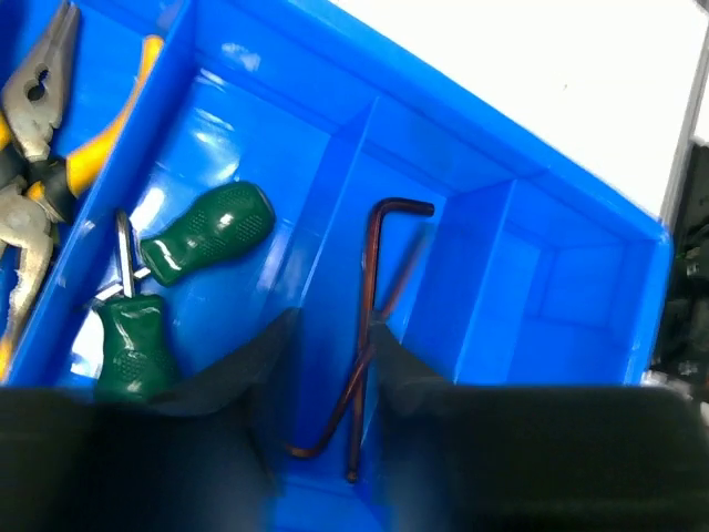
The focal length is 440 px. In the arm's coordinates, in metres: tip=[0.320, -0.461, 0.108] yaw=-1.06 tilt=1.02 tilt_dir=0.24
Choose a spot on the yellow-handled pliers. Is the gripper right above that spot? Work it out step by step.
Yellow-handled pliers: at (36, 93)
Where the gripper would land: (275, 313)
Error right in the picture ≈ -0.107 m
Error up in the picture ≈ 0.095 m
Picture right, in the arm's axes = (cos(yaw), sin(yaw)) = (cos(-1.06), sin(-1.06)) = (0.489, -0.872)
Picture up, in the arm's axes = (-sin(yaw), cos(yaw)) = (0.872, 0.489)
Move = error right × picture right + error up × picture up = -0.107 × (0.489, -0.872) + 0.095 × (0.872, 0.489) = (0.031, 0.140) m
Target = tip + move = (0.320, -0.461) + (0.031, 0.140) = (0.351, -0.321) m
Length of the move = √(0.031² + 0.140²) = 0.143 m
Lined up (within 0.02 m)? 0.143 ≥ 0.02, so no
